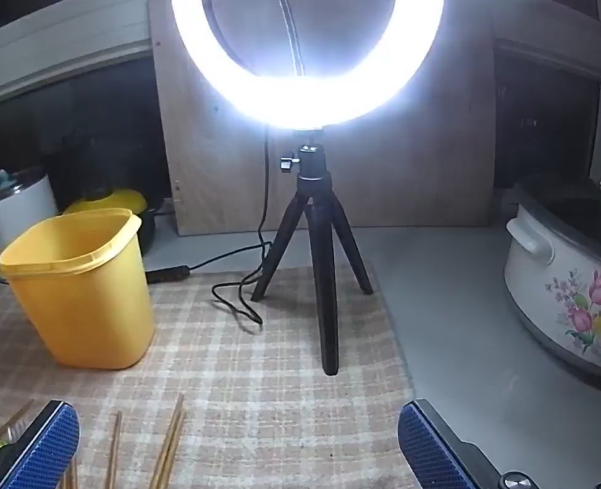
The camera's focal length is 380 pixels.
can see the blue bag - No
tripod position in the image - (317, 246)
